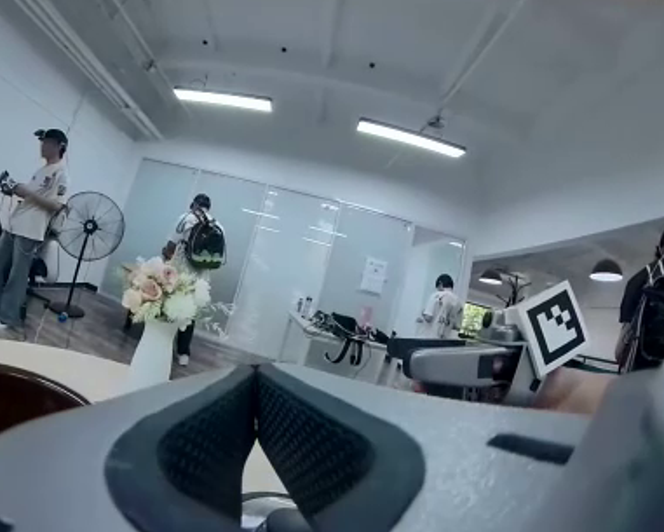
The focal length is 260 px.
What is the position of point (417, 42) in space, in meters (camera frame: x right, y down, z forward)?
(1.106, -2.362, 2.382)

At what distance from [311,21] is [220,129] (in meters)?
2.199

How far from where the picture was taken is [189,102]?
3.215 meters

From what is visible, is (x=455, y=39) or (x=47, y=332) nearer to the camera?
(x=47, y=332)

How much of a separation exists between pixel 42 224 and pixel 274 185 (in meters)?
2.999

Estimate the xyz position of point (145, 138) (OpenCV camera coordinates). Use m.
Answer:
(-3.050, -2.168, 3.348)

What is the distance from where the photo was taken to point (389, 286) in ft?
13.035

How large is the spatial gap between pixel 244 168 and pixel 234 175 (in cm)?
19.6

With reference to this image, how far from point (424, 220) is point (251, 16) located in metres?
3.635

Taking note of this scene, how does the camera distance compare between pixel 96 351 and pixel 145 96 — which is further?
pixel 145 96

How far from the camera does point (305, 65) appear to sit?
2.729 metres

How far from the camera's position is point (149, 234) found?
331.1 cm

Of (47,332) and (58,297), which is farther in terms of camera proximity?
(58,297)

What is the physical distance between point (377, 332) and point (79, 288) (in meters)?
4.214

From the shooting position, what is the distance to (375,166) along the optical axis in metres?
4.032

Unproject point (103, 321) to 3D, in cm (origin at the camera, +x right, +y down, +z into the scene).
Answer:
(-258.7, 75.3, 230.4)

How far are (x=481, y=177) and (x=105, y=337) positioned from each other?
5864 mm

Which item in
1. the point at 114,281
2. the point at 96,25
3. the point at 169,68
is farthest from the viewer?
the point at 114,281

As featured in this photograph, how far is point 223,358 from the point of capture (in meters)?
2.938

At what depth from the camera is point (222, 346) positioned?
330.9 centimetres

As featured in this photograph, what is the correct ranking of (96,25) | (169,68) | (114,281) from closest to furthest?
(96,25) < (169,68) < (114,281)

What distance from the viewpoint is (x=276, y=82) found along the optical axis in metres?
3.095

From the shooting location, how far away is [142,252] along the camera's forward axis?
3279 mm
